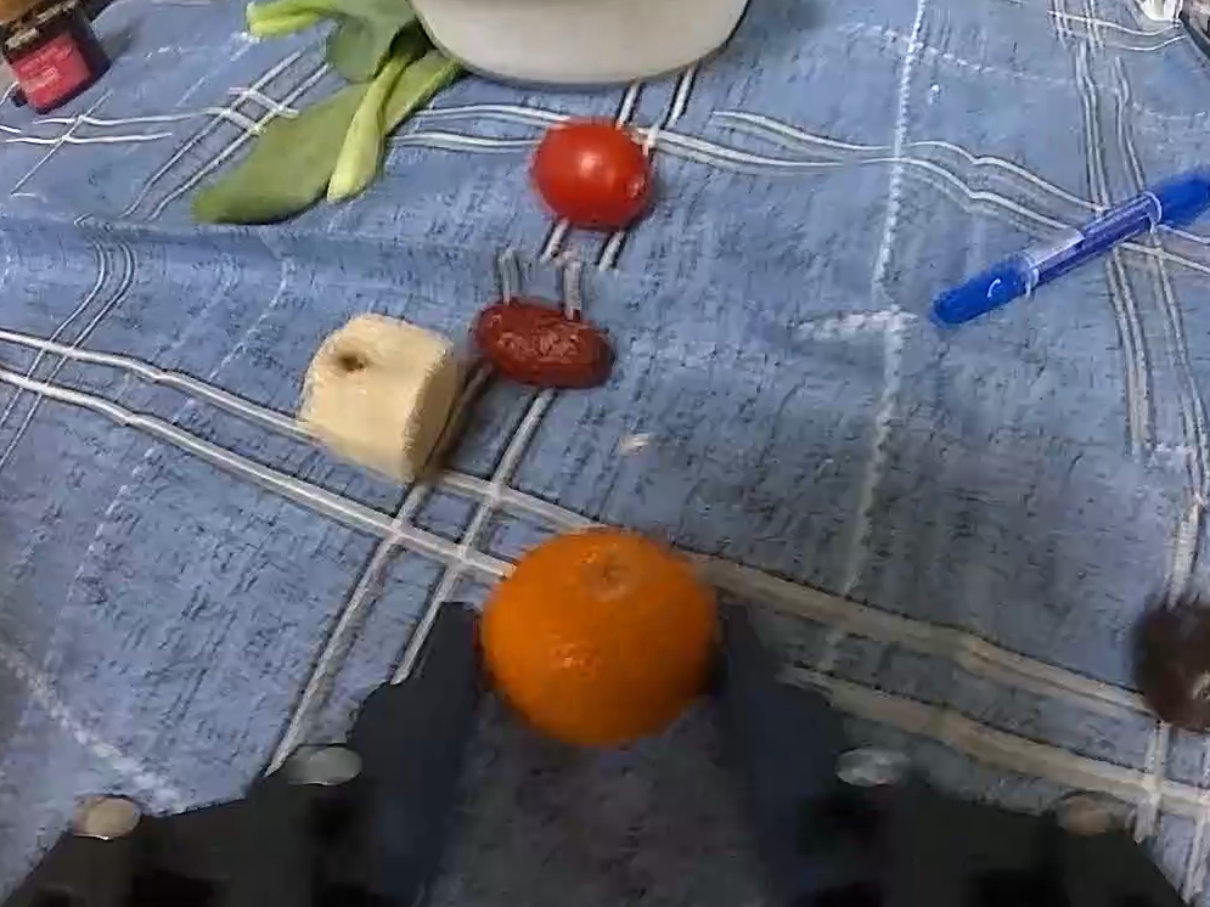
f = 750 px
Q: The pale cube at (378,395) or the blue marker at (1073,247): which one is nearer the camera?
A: pale cube
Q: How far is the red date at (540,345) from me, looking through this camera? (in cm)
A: 15.5
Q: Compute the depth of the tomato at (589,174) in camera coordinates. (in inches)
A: 6.9
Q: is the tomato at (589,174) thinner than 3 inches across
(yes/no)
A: Yes.
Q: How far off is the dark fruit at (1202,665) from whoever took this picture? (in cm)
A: 9.1
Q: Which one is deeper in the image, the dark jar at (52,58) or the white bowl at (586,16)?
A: dark jar
